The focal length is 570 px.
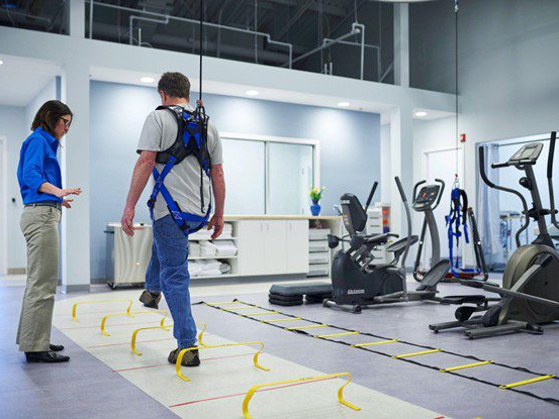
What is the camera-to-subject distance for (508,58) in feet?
31.0

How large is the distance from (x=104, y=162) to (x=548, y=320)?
5.86m

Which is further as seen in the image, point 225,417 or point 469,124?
point 469,124

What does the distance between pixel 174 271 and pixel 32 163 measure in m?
1.02

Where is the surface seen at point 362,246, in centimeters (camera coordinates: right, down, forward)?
(79, 36, 548)

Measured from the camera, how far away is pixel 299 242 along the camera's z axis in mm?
8667

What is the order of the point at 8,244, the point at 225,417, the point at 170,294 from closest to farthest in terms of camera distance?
the point at 225,417 → the point at 170,294 → the point at 8,244

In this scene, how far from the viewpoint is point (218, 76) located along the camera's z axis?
7.77 meters

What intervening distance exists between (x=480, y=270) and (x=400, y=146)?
7.65ft

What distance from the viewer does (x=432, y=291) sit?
6.07 metres

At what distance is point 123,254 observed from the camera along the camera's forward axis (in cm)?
719

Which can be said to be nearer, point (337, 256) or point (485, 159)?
point (337, 256)

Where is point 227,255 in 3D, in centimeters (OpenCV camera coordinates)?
(-72, 65, 796)

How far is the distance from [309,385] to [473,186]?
7972mm

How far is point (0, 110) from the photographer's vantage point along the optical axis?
9522 millimetres

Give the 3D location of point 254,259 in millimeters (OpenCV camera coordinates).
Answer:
(-367, 733, 8243)

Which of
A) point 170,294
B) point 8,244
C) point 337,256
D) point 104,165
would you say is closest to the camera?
point 170,294

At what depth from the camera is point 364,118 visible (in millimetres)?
10207

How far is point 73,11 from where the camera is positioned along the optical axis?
6856mm

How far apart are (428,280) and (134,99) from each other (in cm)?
475

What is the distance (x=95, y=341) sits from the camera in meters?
3.84

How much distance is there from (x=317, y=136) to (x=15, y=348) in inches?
271

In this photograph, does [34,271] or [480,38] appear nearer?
[34,271]
